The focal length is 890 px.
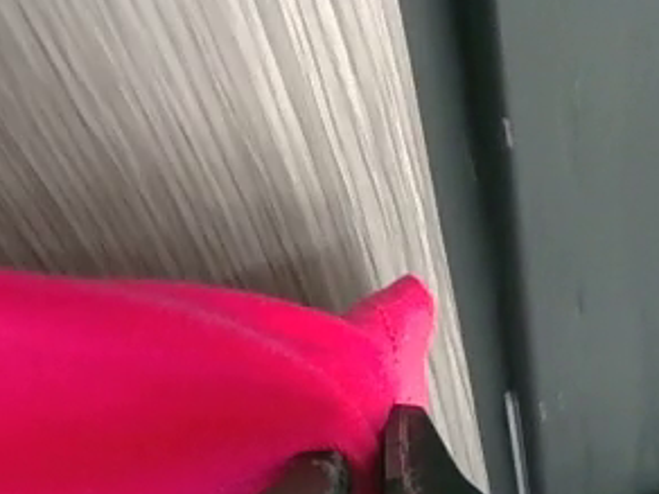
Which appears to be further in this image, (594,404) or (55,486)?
(594,404)

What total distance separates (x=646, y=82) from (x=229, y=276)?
4.31 inches

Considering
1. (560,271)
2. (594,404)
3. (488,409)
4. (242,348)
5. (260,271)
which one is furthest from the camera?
(594,404)

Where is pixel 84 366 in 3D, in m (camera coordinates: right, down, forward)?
(-0.037, 0.018, 0.137)

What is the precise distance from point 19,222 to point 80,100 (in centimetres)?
2.6

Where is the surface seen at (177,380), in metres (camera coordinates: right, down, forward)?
(-0.023, 0.021, 0.137)

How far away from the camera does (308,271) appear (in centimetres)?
20.2

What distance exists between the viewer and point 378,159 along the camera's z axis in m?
0.193

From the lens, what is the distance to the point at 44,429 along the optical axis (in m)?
0.141

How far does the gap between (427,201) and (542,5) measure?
5.0 centimetres

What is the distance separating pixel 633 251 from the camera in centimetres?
24.5

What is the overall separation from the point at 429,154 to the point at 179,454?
0.092 meters

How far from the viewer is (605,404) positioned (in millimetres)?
283

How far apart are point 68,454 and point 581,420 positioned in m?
0.189

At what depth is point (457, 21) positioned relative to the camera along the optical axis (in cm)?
18.4

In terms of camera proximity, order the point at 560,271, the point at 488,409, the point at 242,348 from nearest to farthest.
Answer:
the point at 242,348 → the point at 560,271 → the point at 488,409

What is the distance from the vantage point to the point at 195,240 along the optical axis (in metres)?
0.185

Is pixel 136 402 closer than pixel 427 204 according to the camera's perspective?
Yes

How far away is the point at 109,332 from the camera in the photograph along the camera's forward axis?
0.447 feet

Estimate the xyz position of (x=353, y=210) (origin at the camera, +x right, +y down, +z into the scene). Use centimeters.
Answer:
(0.5, -0.8, 19.8)

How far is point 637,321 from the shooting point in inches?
10.39

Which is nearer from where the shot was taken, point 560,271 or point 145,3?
point 145,3

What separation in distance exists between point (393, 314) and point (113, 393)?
2.14 inches
